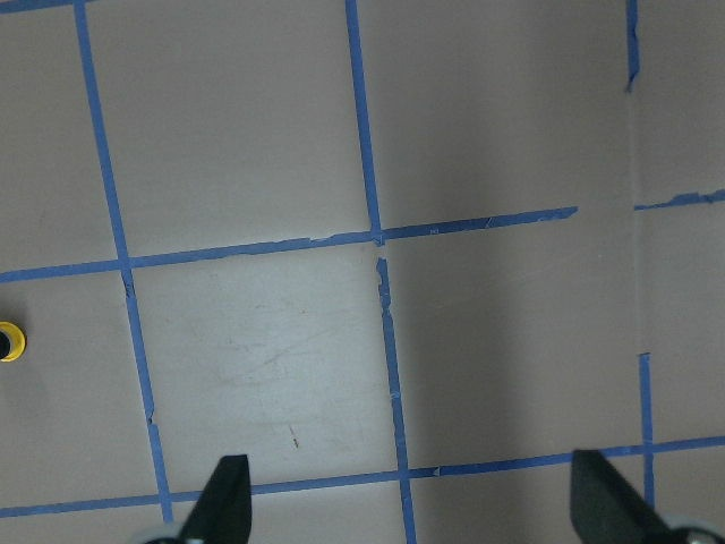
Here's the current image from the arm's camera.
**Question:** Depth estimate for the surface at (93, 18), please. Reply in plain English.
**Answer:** Approximately 0.47 metres.

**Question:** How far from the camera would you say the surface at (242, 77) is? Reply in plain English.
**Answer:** Somewhere near 0.47 metres.

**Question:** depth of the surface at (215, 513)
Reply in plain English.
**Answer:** Somewhere near 0.12 metres.

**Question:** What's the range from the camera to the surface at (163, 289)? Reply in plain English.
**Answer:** 0.50 metres or so.

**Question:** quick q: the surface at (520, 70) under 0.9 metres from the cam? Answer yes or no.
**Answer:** Yes.

